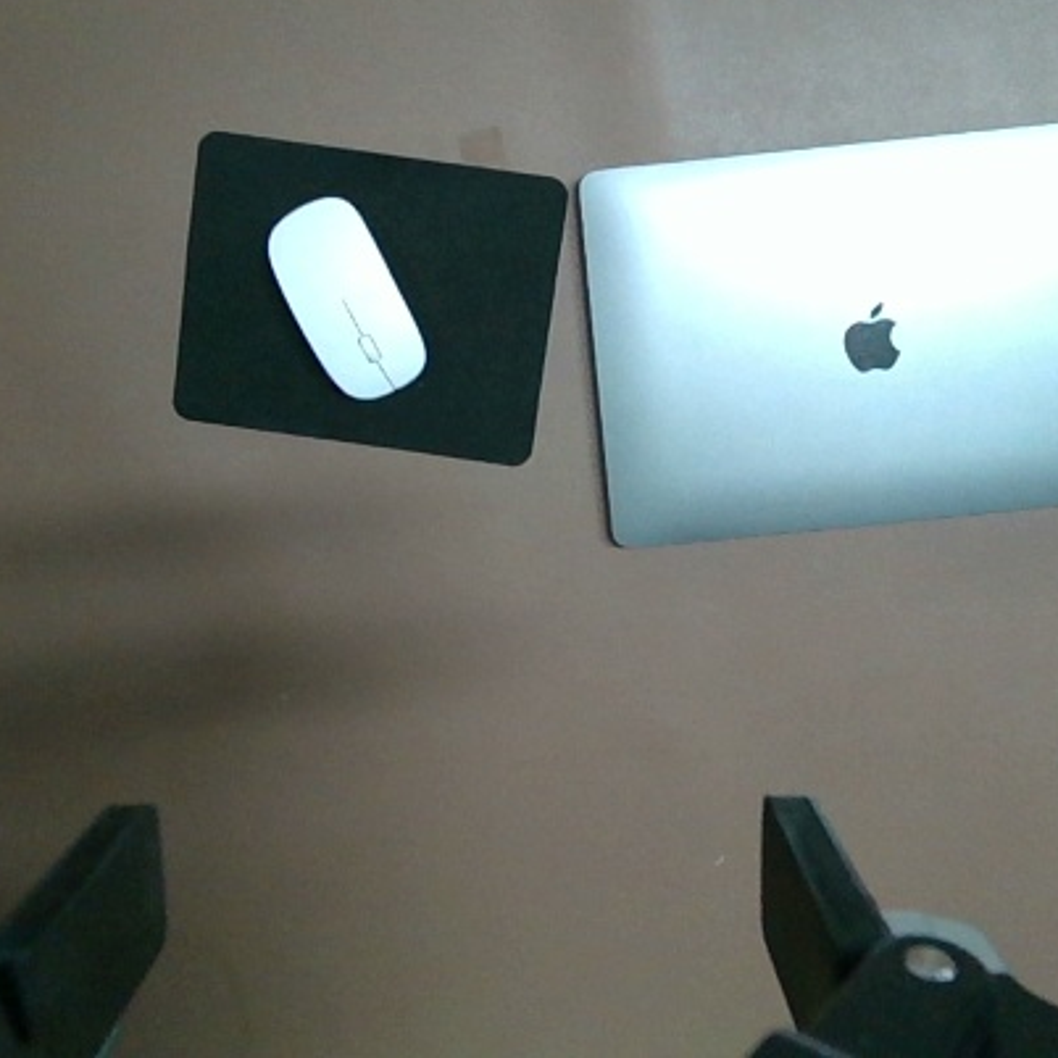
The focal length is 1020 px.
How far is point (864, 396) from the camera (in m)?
0.57
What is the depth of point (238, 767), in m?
0.61
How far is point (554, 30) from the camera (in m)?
0.55
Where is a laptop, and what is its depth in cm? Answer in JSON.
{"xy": [882, 332], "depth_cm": 56.3}
